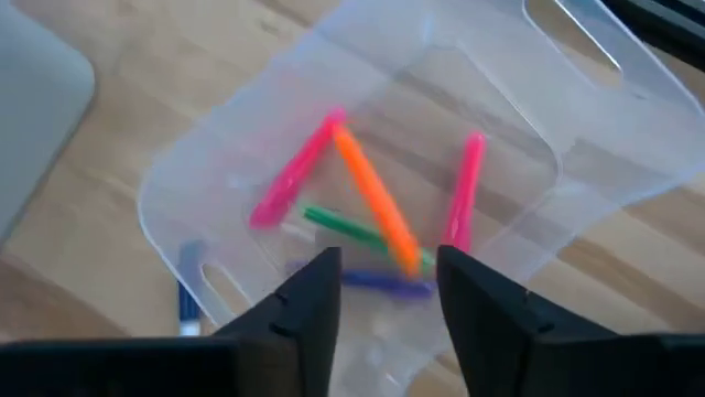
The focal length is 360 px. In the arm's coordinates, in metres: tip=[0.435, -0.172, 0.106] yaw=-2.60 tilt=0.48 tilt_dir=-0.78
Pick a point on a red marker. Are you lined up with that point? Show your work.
Red marker: at (458, 229)
Where the gripper would land: (398, 248)
Gap right in the image ≈ 0.035 m
Gap up in the image ≈ 0.010 m
Image right, in the arm's axes = (cos(yaw), sin(yaw)) = (cos(-2.60), sin(-2.60)) = (-0.857, -0.516)
Image up, in the arm's axes = (-sin(yaw), cos(yaw)) = (0.516, -0.857)
Move = gap right × image right + gap up × image up = 0.035 × (-0.857, -0.516) + 0.010 × (0.516, -0.857) = (-0.025, -0.027) m
Goal = tip + move = (0.435, -0.172) + (-0.025, -0.027) = (0.410, -0.199) m
Length of the move = √((-0.025)² + (-0.027)²) = 0.037 m
Lined up (within 0.02 m)? 0.037 ≥ 0.02, so no
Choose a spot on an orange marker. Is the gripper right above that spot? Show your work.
Orange marker: at (402, 244)
Where the gripper would land: (398, 248)
Gap right in the image ≈ 0.002 m
Gap up in the image ≈ 0.002 m
Image right, in the arm's axes = (cos(yaw), sin(yaw)) = (cos(-2.60), sin(-2.60)) = (-0.857, -0.516)
Image up, in the arm's axes = (-sin(yaw), cos(yaw)) = (0.516, -0.857)
Move = gap right × image right + gap up × image up = 0.002 × (-0.857, -0.516) + 0.002 × (0.516, -0.857) = (-0.001, -0.003) m
Goal = tip + move = (0.435, -0.172) + (-0.001, -0.003) = (0.434, -0.175) m
Length of the move = √((-0.001)² + (-0.003)²) = 0.003 m
Lined up (within 0.02 m)? 0.003 < 0.02, so yes
